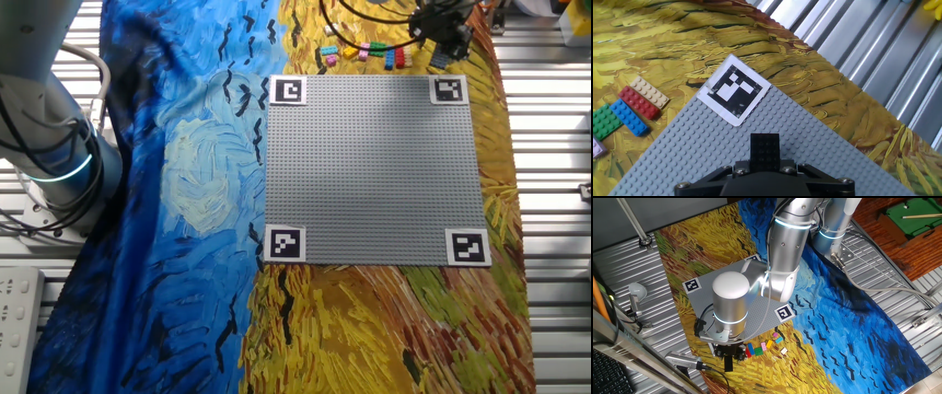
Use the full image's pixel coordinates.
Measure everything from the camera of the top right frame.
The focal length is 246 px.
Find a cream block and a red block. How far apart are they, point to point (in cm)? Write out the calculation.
Cream block: at (648, 91), depth ≈ 29.8 cm
Red block: at (640, 102), depth ≈ 28.9 cm
Offset in the image plane ≈ 1.5 cm
Depth offset = 29.8 - 28.9 = 0.9 cm
Total distance = √(offset in the image plane² + depth offset²) = √(1.5² + 0.9²) = 1.7 cm
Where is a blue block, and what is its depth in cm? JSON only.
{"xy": [629, 118], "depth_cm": 28.5}
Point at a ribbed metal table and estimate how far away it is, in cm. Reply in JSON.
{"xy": [876, 49], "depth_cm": 34.2}
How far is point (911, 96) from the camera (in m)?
0.334
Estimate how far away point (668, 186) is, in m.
0.282
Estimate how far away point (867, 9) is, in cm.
35.1
